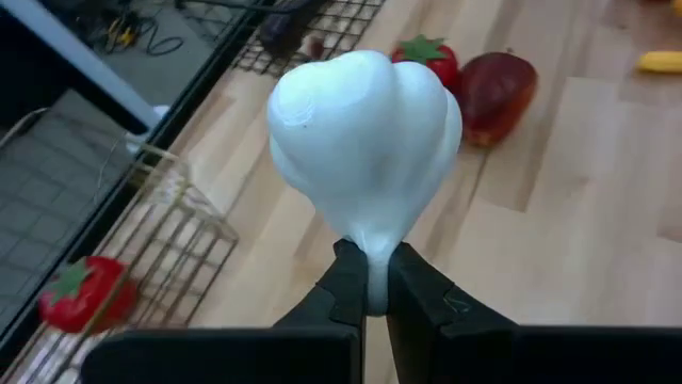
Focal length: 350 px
the depth at point (x=434, y=32)?

I'd say 40.7 cm.

For this image, determine the depth of point (x=151, y=310).

I'd say 33.4 cm.

Depth check: which is nearer the camera, point (x=525, y=283) or point (x=115, y=240)?

Closer: point (x=525, y=283)

How far from the camera would you say point (x=339, y=100) is?

Point (x=339, y=100) sits about 9.3 cm away.

I want to know how far point (x=653, y=129) is from the camera.

Estimated at 29.1 cm.

what is distance of point (x=551, y=153) to the camera

Around 30.5 cm.

